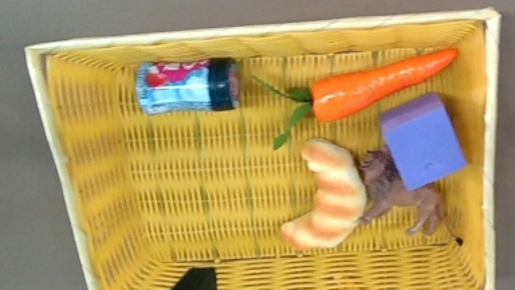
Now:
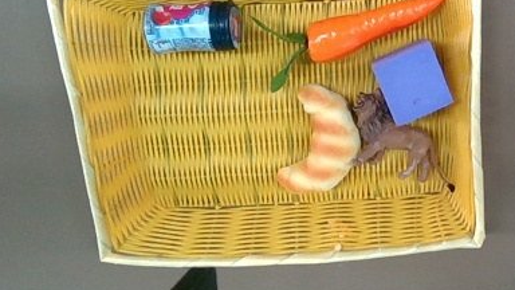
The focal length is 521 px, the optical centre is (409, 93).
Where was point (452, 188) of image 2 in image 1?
[460, 242]
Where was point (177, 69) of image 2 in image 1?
[172, 124]
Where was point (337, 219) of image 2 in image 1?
[342, 274]
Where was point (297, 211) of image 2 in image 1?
[300, 264]
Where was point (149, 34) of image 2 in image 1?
[143, 98]
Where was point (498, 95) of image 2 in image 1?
[507, 147]
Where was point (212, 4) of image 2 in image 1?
[210, 64]
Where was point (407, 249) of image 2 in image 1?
out of view
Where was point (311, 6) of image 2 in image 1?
[315, 58]
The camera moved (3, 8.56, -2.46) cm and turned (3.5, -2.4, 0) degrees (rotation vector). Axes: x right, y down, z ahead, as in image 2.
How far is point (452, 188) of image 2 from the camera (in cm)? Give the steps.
In image 1: (460, 242)
Lens distortion: small
Without the rotation = (460, 242) rotated by (-3.5, 2.4, 0) degrees = (483, 278)
Parallax in y = 278 - 188 = 90 px
Pixels from centre = 278 - 93 = 185 px
Depth = (focal length · move down - pixels from centre · move ahead) / parallax = (521 · 8.56 - 185 · (-2.46)) / 90 = (4459.76 - (-455.1)) / 90 = 4914.86 / 90 = 54.6 cm
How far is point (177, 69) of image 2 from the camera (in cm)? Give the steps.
In image 1: (172, 124)
Lens distortion: small
Without the rotation = (172, 124) rotated by (-3.5, 2.4, 0) degrees = (197, 155)
Parallax in y = 155 - 69 = 86 px
Pixels from centre = 155 - 93 = 62 px
Depth = (focal length · move down - pixels from centre · move ahead) / parallax = (521 · 8.56 - 62 · (-2.46)) / 86 = (4459.76 - (-152.52)) / 86 = 4612.28 / 86 = 53.6 cm
